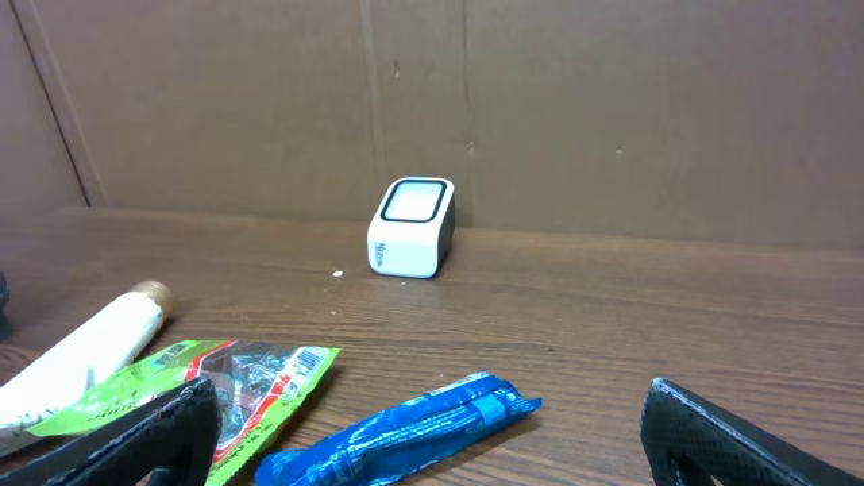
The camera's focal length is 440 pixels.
[request] How far does the hand have to reach forward to get level with the white tube? Give it in metres.
[reply] 0.242 m.
[request] Does pointing the jaws straight at the blue wrapper require an upward or a downward shift in the gripper camera image?
[reply] Down.
[request] Along the gripper's pointing direction, would the blue wrapper lie beyond a 0.06 m advance? Write 1 for yes and 0 for no.
[reply] 1
[request] how far ahead of the gripper tips is the green snack bag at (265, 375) along its axis
Give it in metres.
[reply] 0.199 m.
[request] Compared with the jaws, is the green snack bag on the left or the right?
[reply] Left.
